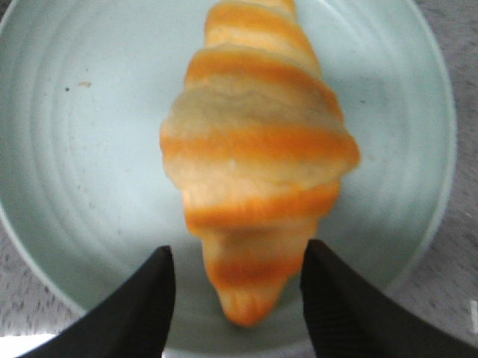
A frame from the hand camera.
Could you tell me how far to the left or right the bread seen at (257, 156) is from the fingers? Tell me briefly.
5 mm to the right.
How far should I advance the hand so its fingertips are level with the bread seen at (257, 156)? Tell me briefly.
Looks like 22 mm.
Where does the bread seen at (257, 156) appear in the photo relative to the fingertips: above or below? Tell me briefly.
The bread seen at (257, 156) appears above the fingertips in the photo.
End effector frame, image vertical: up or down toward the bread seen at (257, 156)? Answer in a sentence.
Camera frame says up.
